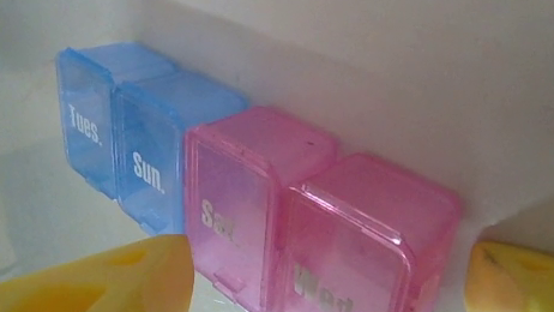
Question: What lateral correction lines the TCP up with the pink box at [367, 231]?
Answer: right by 0.5 cm

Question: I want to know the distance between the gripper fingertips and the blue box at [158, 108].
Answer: 5.1 cm

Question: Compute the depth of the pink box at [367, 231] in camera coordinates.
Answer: 7.6 cm

